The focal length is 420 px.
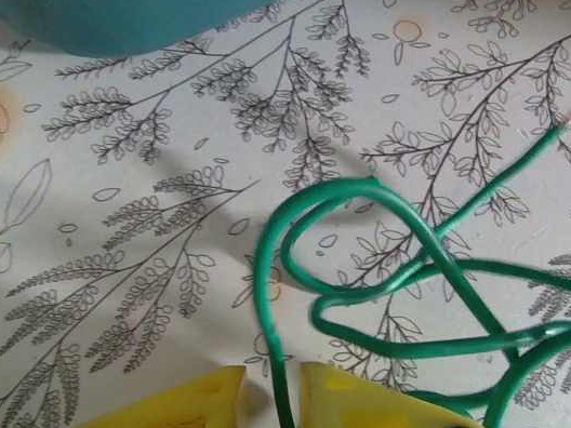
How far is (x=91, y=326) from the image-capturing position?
0.098 m

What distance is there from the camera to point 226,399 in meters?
0.072

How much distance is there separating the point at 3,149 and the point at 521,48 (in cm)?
16.1

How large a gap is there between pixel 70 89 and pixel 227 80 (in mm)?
46

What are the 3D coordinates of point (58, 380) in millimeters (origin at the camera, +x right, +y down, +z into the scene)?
(-52, 39, 92)

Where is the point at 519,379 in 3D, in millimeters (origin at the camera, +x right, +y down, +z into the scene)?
(55, 39, 99)

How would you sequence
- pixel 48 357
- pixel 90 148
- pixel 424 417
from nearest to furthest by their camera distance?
pixel 424 417
pixel 48 357
pixel 90 148

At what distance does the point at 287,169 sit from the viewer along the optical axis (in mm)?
118

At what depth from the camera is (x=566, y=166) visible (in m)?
0.125

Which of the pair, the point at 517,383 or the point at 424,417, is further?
the point at 517,383

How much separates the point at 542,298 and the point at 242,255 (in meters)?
0.078

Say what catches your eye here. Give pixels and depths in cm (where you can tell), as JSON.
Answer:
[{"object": "floral tabletop", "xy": [132, 188], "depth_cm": 11.2}, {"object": "green cable", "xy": [263, 275]}]

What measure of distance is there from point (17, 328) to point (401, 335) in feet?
0.304

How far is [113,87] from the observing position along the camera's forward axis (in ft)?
0.406

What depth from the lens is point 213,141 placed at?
0.119 metres

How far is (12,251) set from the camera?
103mm

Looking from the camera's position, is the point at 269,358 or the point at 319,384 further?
the point at 269,358

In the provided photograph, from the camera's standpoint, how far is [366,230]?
4.44 inches
